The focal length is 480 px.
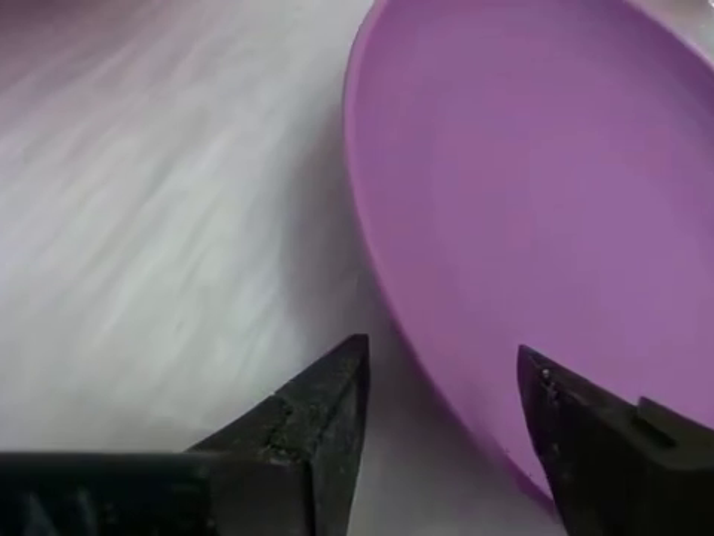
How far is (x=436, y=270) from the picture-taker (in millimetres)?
131

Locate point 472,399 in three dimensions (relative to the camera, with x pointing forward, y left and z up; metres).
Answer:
(0.116, -0.028, -0.032)

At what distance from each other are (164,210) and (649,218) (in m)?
0.166

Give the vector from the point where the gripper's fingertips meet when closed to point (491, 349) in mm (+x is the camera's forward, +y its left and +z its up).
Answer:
(21, -19, -3)

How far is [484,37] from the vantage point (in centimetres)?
16.2

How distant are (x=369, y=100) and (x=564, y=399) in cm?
9.2

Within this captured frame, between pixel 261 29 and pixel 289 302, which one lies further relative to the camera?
pixel 261 29

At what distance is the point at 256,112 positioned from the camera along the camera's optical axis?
0.142m

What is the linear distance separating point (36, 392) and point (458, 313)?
0.097m

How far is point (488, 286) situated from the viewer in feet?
0.452

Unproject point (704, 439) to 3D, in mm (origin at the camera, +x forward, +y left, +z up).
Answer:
(58, -44, -22)

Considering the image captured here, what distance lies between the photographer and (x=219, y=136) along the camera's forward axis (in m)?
0.135

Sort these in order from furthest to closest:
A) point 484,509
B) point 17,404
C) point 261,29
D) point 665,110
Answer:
point 665,110, point 261,29, point 484,509, point 17,404

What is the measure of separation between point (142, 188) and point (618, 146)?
0.166m

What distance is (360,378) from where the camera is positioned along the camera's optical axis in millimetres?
92

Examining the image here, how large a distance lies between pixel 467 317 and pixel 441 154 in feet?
0.167

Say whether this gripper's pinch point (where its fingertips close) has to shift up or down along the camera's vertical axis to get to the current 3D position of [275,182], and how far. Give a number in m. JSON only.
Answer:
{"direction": "up", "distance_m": 0.043}

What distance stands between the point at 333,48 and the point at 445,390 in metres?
0.120

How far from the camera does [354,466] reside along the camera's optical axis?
3.50 inches

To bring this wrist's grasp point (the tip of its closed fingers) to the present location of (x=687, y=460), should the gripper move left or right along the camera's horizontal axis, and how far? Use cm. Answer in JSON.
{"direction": "right", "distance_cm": 2.1}

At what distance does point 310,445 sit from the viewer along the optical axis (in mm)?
62

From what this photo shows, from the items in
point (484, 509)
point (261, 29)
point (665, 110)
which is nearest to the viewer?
point (484, 509)

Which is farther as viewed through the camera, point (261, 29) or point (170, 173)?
point (261, 29)

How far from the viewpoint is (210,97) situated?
0.455 ft

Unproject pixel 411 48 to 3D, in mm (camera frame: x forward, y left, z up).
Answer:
(145, -17, 67)

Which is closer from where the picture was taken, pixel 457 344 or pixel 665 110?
pixel 457 344

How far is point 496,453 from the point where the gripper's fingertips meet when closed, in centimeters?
2.5
